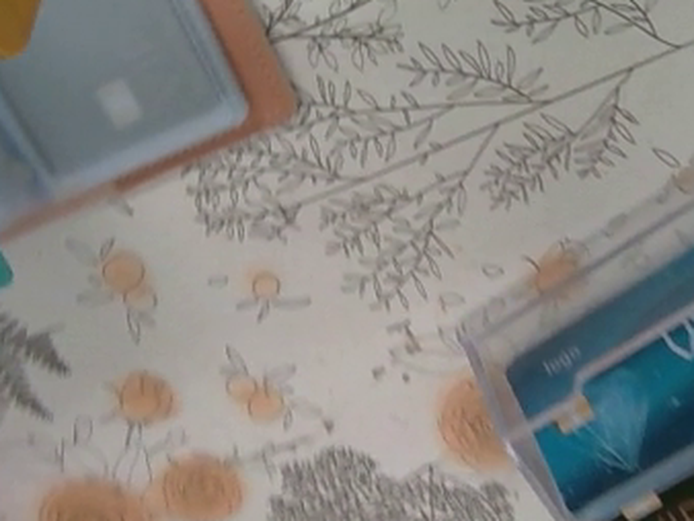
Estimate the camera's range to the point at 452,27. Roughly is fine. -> 22 cm.
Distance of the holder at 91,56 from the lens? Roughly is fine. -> 22 cm.
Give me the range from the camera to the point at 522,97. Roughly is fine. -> 23 cm.
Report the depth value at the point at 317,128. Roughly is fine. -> 24 cm.
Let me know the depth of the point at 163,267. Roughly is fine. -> 26 cm.
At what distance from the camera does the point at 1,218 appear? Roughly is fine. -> 25 cm.
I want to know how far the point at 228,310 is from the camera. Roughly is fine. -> 26 cm.
